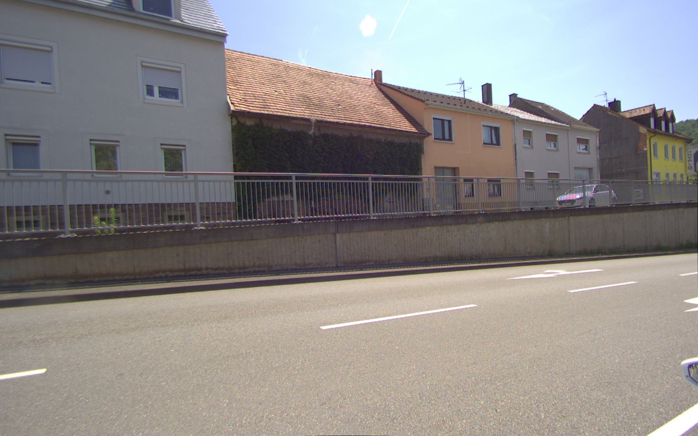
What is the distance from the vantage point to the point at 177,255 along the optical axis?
27.2ft

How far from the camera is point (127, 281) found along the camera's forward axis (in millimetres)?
7298

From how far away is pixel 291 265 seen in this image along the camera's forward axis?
381 inches

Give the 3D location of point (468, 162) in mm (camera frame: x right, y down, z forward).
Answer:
(7624, -3641, 23332)

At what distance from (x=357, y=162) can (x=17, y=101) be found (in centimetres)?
1305

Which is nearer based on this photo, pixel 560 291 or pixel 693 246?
pixel 560 291

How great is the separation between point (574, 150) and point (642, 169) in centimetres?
1450

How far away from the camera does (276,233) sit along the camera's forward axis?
9.36 metres

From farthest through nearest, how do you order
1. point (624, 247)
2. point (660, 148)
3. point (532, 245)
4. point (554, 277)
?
1. point (660, 148)
2. point (624, 247)
3. point (532, 245)
4. point (554, 277)

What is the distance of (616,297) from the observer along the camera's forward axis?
7.06 meters

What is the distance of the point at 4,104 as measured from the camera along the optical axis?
11.3 metres

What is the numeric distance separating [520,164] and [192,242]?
2470 cm

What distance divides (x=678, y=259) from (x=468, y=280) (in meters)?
11.9

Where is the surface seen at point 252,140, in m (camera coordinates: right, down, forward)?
(-4.25, -3.28, 15.33)

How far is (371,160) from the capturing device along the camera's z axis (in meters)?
18.8

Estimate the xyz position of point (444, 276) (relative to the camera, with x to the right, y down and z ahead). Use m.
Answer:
(2.47, 1.42, 9.52)

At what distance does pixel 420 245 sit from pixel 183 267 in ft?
23.6

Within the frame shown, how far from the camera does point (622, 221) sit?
1906 centimetres

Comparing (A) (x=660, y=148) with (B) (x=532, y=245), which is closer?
(B) (x=532, y=245)

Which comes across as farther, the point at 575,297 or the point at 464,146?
the point at 464,146

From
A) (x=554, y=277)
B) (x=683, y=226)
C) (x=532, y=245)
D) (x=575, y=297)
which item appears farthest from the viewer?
(x=683, y=226)

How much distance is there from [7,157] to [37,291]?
8251 millimetres

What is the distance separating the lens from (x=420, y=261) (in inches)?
456
